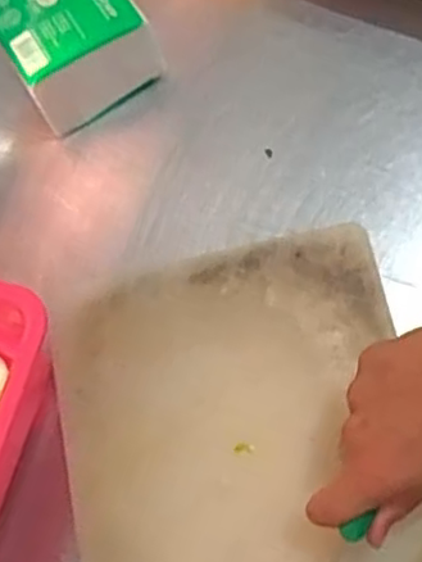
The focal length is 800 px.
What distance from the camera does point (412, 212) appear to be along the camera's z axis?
58.3 centimetres

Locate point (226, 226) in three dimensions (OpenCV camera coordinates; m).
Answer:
(0.011, -0.040, 0.587)

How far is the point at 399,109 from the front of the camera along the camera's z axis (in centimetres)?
60.4

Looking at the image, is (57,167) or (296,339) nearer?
(296,339)

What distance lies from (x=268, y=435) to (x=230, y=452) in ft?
0.09

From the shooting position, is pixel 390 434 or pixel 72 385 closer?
pixel 390 434

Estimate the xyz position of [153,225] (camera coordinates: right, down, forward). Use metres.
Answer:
(-0.042, -0.041, 0.587)

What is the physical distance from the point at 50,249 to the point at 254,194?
15.4 centimetres

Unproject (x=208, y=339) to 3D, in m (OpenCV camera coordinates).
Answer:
(-0.001, 0.039, 0.543)

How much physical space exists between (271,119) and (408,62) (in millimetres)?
121

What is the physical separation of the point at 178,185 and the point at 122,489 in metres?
0.22

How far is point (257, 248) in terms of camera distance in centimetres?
56.2

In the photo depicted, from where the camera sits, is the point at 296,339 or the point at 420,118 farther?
the point at 420,118

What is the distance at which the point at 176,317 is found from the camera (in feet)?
1.81

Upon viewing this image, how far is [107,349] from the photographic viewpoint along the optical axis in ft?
1.80

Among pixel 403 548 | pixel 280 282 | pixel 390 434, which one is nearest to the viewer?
pixel 390 434

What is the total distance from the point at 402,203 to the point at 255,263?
0.402 feet

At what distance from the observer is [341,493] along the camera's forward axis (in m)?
0.46

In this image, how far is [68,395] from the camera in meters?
0.54

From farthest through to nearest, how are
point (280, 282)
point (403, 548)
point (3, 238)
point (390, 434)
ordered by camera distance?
point (3, 238) > point (280, 282) > point (403, 548) > point (390, 434)

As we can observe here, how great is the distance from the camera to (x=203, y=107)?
623 mm

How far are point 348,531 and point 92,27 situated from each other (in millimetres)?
376

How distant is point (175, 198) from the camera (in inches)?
23.48
